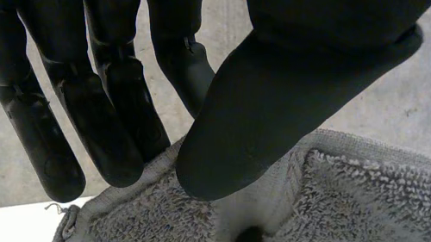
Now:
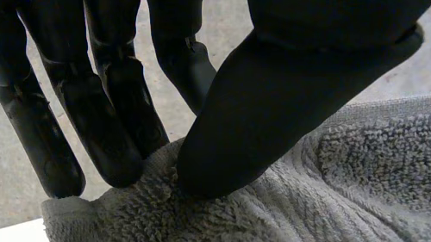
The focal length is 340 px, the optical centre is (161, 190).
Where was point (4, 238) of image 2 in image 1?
[49, 210]
